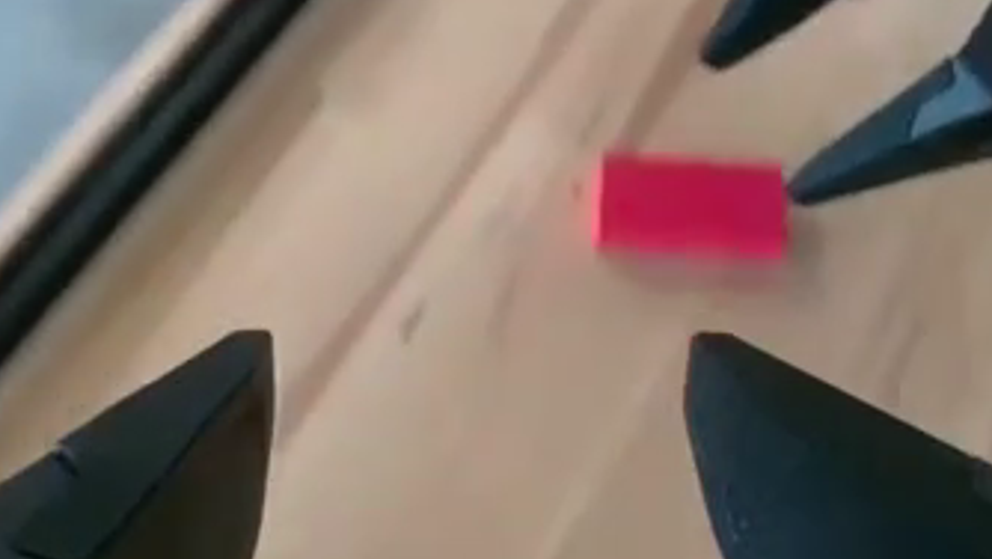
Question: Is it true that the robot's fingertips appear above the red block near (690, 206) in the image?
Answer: no

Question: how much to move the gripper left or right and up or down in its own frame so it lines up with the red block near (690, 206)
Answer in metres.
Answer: right: 0.082 m / down: 0.051 m

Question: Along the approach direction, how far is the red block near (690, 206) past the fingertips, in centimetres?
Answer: 20.3 cm

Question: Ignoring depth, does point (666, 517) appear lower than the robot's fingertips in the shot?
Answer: yes

